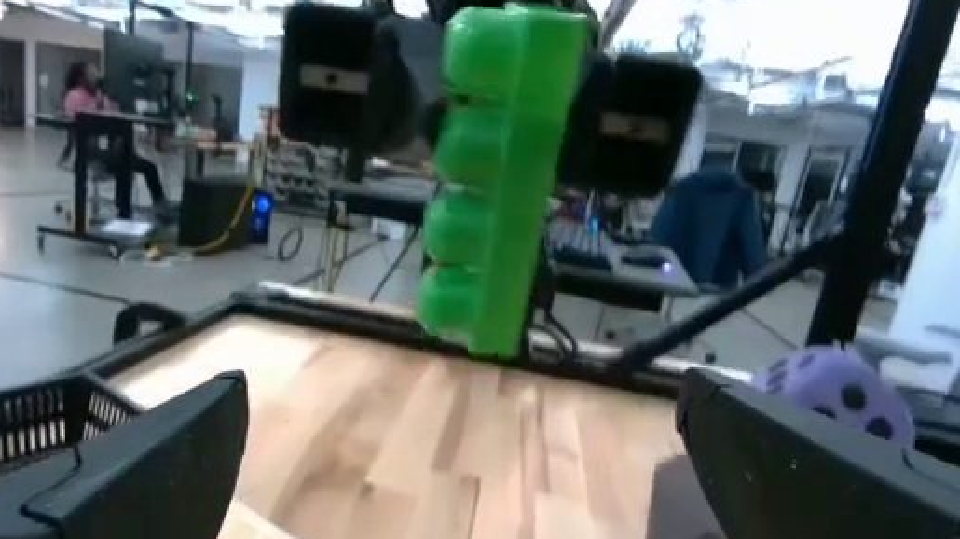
Right now, the green block located at <498, 172> is 8.0 centimetres from the gripper tips.
